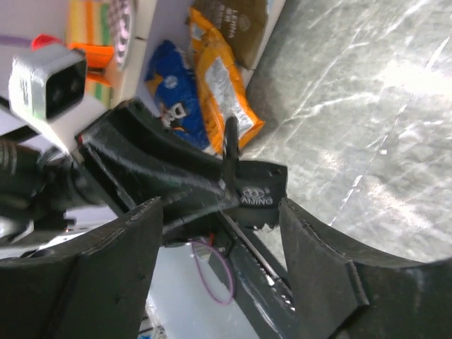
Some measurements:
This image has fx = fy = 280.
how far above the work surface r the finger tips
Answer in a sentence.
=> I'd estimate 28.5 centimeters.
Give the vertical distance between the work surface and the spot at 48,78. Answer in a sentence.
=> Its height is 35.5 centimeters.
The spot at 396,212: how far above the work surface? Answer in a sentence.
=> It's 0.0 centimeters up.
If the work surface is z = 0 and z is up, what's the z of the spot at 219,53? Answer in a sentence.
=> It's 8.0 centimeters up.
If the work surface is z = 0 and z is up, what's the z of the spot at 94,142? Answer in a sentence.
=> Its height is 32.7 centimeters.
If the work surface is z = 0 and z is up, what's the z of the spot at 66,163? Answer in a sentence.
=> It's 33.4 centimeters up.
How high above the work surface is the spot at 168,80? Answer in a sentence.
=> Its height is 9.3 centimeters.
